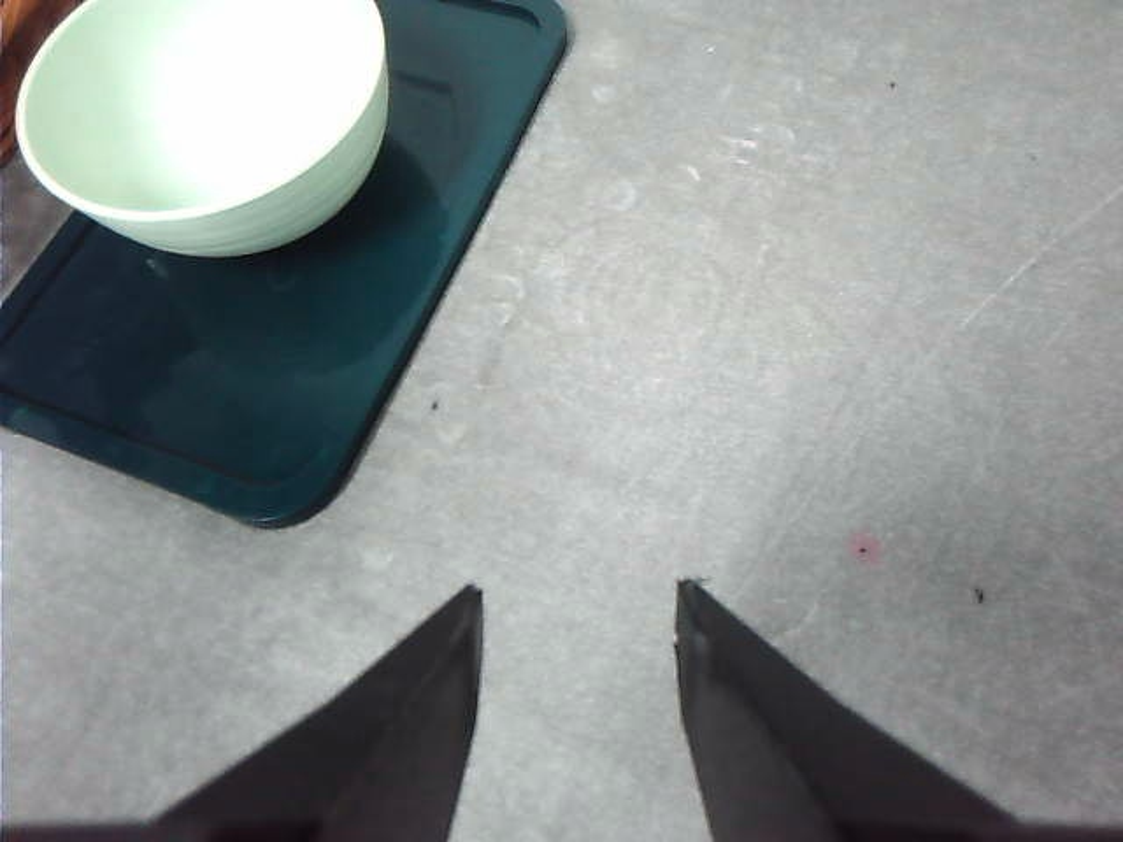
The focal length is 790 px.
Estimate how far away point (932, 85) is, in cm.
34.1
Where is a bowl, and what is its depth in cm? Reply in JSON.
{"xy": [207, 127], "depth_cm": 33.0}
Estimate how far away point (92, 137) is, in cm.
29.9
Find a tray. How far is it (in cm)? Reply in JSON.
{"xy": [232, 381], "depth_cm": 29.9}
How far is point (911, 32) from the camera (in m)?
0.354
